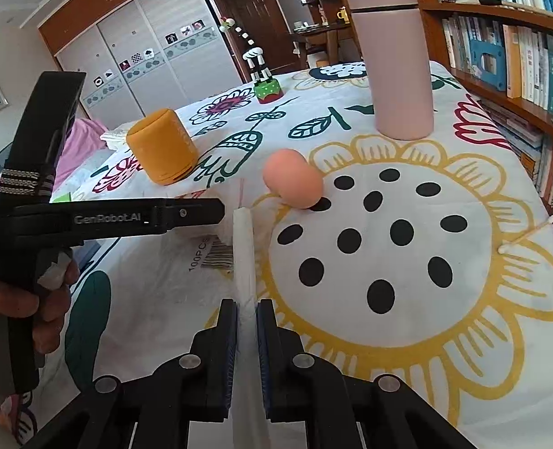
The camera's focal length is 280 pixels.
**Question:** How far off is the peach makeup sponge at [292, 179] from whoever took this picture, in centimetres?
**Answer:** Approx. 20.1 centimetres

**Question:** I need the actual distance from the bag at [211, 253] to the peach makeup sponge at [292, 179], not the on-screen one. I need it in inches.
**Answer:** Approx. 3.3 inches

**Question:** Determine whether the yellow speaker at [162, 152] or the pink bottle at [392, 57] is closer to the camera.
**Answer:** The pink bottle

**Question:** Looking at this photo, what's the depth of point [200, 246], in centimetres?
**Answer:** Approx. 22.1 centimetres

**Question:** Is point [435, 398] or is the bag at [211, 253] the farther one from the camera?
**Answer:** The bag at [211, 253]

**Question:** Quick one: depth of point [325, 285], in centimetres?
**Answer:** Approx. 15.9 centimetres

